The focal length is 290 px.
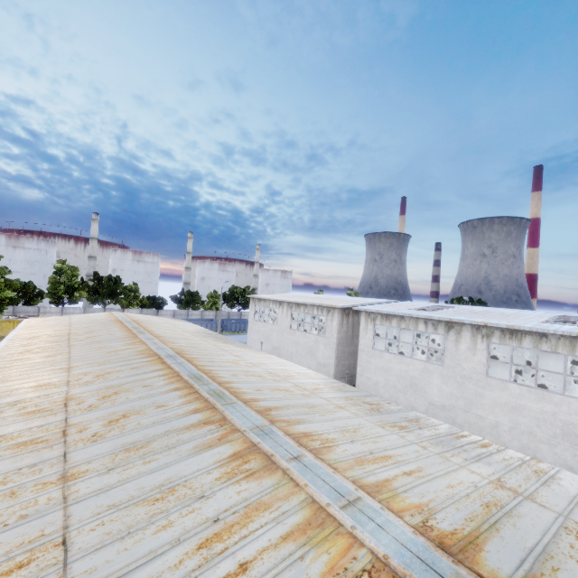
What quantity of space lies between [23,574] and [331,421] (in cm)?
623

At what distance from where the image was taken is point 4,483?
502cm

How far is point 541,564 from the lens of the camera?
385 cm

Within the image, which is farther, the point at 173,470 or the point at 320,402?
the point at 320,402

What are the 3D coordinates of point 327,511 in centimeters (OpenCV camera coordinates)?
(57, 332, 431)

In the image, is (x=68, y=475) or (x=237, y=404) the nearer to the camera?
(x=68, y=475)

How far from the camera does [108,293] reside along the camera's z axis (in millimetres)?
51344

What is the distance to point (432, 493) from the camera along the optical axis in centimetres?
512

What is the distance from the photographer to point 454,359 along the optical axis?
1834 cm

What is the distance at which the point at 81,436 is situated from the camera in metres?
6.43

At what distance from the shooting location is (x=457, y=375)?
18156 mm

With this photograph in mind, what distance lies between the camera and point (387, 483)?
17.1 feet

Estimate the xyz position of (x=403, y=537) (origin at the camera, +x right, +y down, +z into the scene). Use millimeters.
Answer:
(1548, 3371, 3916)

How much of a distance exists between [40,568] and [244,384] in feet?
22.1

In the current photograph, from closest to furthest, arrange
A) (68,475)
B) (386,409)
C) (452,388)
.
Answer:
(68,475) < (386,409) < (452,388)

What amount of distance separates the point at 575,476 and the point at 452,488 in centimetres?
431

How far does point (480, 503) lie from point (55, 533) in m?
6.70

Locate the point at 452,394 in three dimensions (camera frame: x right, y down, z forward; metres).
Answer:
(10.34, 6.67, 18.33)

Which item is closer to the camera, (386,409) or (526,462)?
(526,462)

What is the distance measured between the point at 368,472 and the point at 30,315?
5460 centimetres

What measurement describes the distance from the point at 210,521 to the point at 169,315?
2253 inches

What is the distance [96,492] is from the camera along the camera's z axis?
4770 mm

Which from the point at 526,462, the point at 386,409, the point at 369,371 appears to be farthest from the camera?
the point at 369,371
